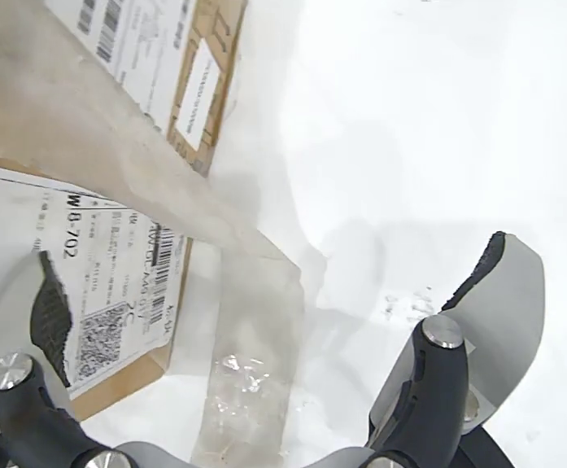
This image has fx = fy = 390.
distance camera to the surface at <228, 24> ... 211 mm
depth of the surface at <516, 7> ... 198 mm
the surface at <5, 408> distance to camera ... 69 mm
